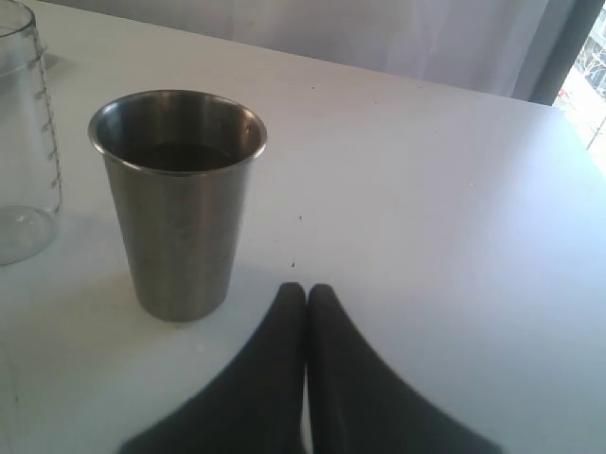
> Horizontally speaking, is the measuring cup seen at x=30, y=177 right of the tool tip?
nope
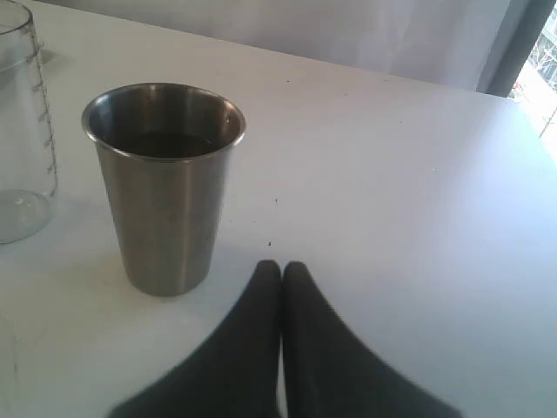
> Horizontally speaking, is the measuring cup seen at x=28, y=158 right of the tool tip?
nope
